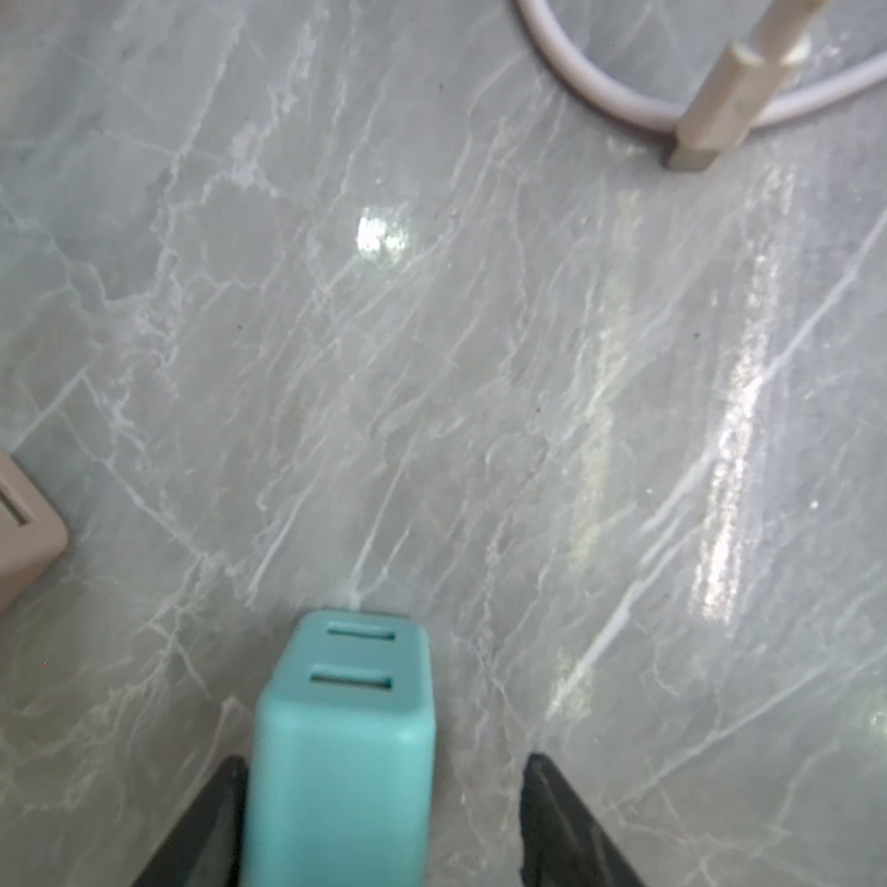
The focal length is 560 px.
The teal USB charger block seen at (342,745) sits 3.0 centimeters from the gripper's fingertips.
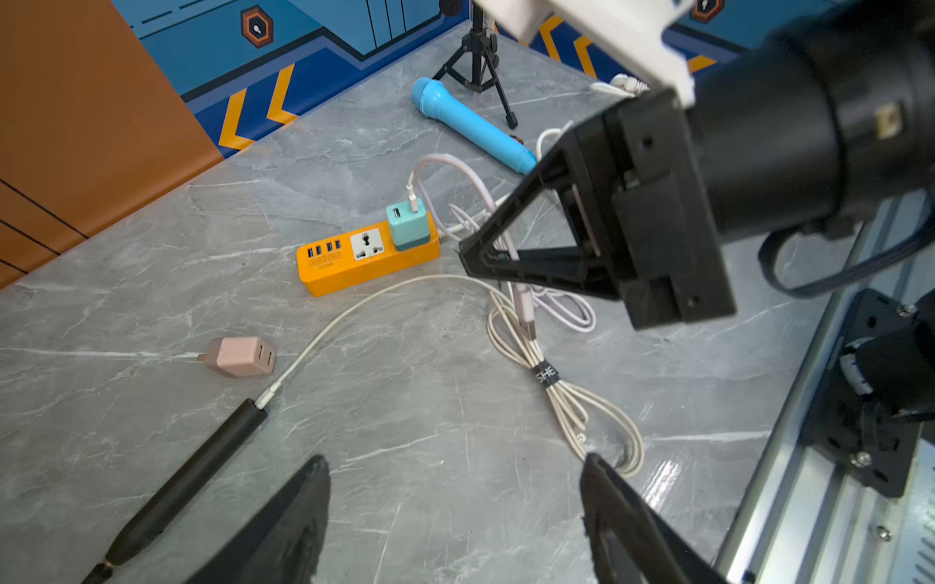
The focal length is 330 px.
The orange power strip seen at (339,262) sits 30.7 centimeters from the gripper's fingertips.
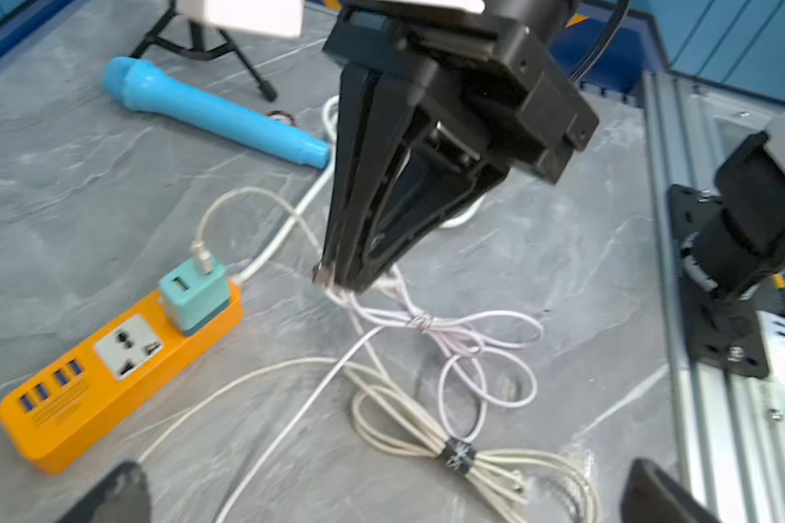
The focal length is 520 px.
The charging plug seen at (196,292) sits 28.0 centimeters from the gripper's fingertips.
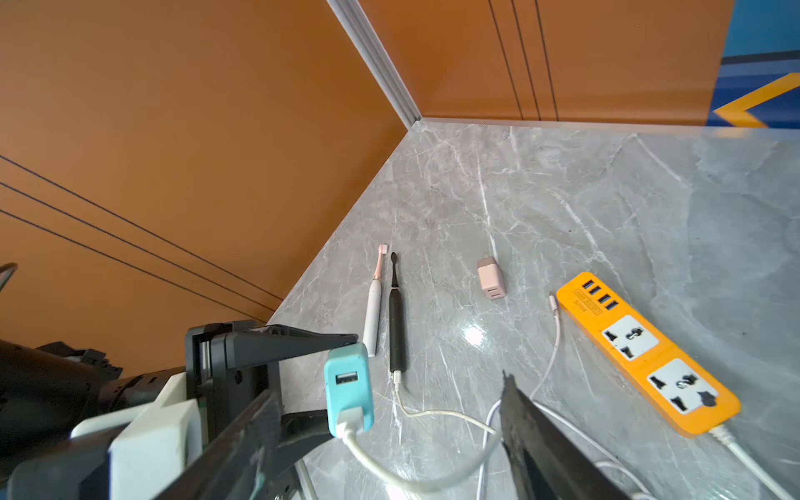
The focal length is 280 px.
The black toothbrush sits 41.3 centimeters from the gripper's fingertips.
